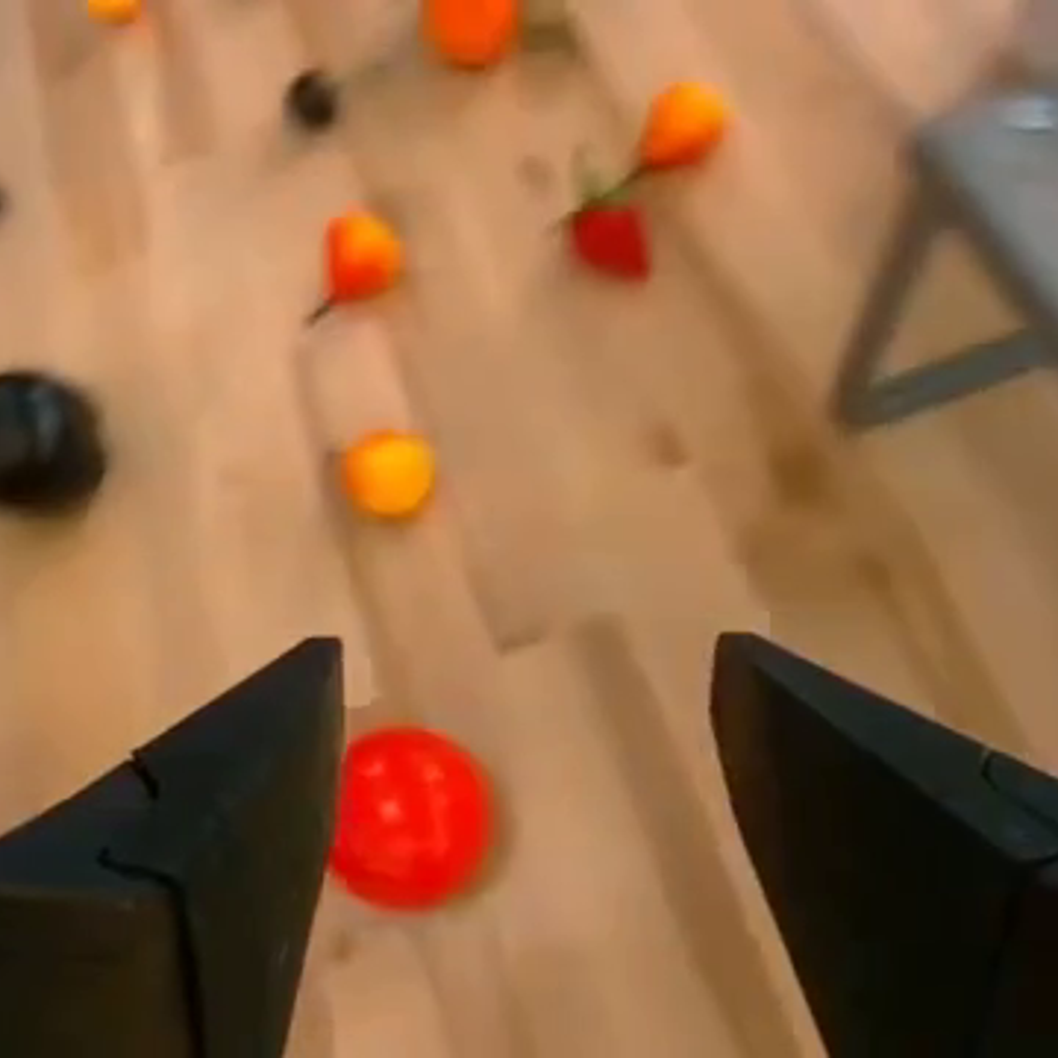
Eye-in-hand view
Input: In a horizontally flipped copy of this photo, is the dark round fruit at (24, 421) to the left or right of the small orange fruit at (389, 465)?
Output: right
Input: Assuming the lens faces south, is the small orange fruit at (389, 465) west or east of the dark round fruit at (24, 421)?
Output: west
